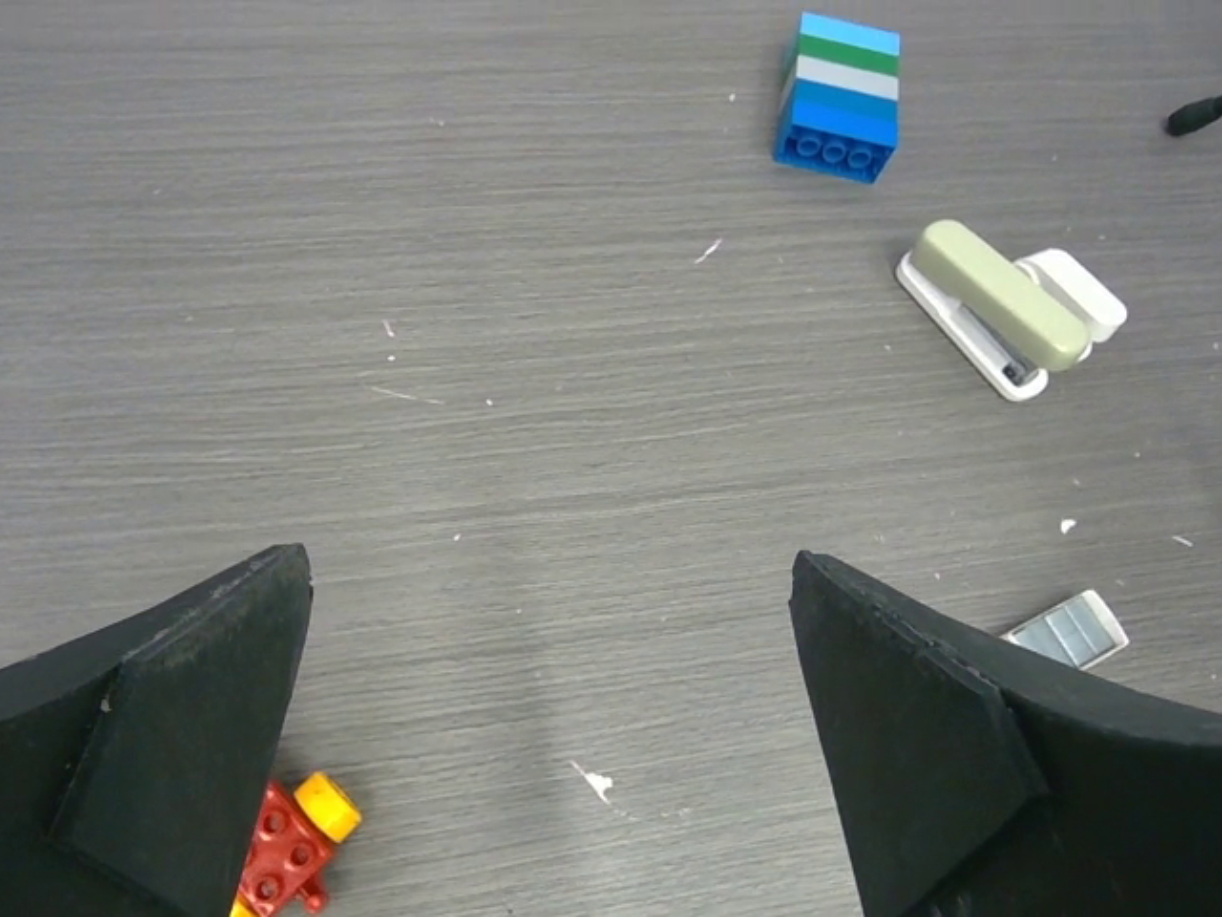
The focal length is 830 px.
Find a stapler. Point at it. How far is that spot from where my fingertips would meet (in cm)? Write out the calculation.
Where the fingertips would meet: pixel (545, 562), depth ≈ 14.9 cm
Stapler: pixel (1026, 310), depth ≈ 42.2 cm
Forward = object depth − fingertip depth = 42.2 − 14.9 = 27.3 cm
Right of the fingertips ≈ 24.2 cm
Down from the fingertips ≈ -9.6 cm
Total distance = √(forward² + right² + down²) = √(27.3² + 24.2² + (-9.6)²) = 37.7 cm
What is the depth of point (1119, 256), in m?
0.502
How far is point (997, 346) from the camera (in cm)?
45.2
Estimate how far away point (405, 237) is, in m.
0.452
